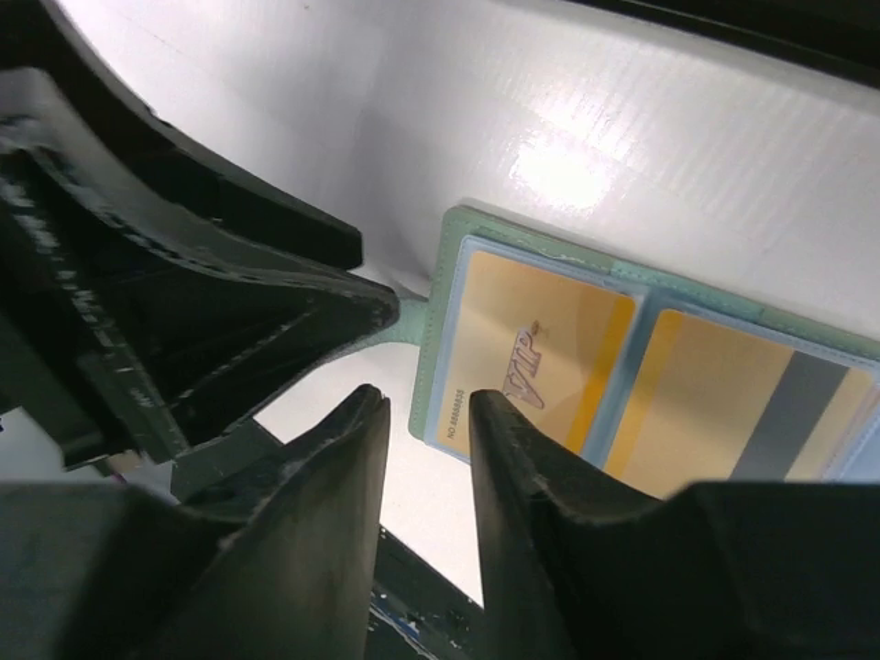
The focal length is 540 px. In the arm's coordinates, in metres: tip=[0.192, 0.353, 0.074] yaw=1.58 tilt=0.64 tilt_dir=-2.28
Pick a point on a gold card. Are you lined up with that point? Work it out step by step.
Gold card: at (542, 336)
Going straight down, the gripper lands at: (501, 322)
Error right in the picture ≈ 0.016 m
Error up in the picture ≈ -0.001 m
Picture right, in the arm's axes = (cos(yaw), sin(yaw)) = (cos(1.58), sin(1.58)) = (-0.009, 1.000)
Picture up, in the arm's axes = (-sin(yaw), cos(yaw)) = (-1.000, -0.009)
Move = error right × picture right + error up × picture up = 0.016 × (-0.009, 1.000) + (-0.001) × (-1.000, -0.009) = (0.001, 0.016) m
Target = tip + move = (0.192, 0.353) + (0.001, 0.016) = (0.193, 0.369) m
Distance to move = √(0.001² + 0.016²) = 0.016 m
Lined up (within 0.02 m)? 0.016 < 0.02, so yes
